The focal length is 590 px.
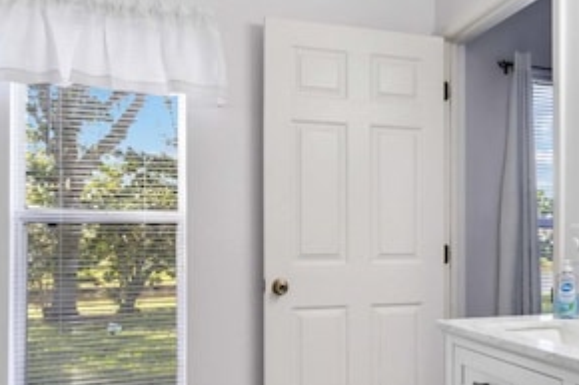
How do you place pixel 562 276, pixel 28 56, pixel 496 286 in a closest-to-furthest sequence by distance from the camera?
1. pixel 562 276
2. pixel 28 56
3. pixel 496 286

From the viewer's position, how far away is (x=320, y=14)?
2880 mm

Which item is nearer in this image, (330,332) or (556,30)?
(556,30)

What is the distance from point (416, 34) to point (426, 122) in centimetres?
47

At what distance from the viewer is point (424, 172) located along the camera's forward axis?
2738 mm

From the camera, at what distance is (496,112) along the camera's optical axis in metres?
3.20

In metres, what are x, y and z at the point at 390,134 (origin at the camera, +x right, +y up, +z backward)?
(0.48, 0.26, -2.72)

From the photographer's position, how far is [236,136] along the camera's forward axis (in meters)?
2.70

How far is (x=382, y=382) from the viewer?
8.49 ft

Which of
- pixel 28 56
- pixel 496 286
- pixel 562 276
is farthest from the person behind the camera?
pixel 496 286

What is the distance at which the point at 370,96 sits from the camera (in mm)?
2718

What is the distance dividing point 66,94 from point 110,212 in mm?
494

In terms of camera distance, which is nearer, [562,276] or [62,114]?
[562,276]

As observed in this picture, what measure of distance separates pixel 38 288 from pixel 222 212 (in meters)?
0.78

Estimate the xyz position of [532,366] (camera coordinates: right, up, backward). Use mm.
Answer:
(565, -402, -1266)

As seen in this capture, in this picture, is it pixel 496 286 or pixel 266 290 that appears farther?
pixel 496 286

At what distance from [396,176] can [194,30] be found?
1.05m

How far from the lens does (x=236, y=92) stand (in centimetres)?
272

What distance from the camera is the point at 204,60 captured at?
8.56ft

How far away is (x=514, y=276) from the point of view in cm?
305

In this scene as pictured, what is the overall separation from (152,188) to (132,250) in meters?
0.27

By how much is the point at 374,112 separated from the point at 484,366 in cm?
149

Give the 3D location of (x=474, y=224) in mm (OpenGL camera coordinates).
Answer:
(1027, -176, -3139)
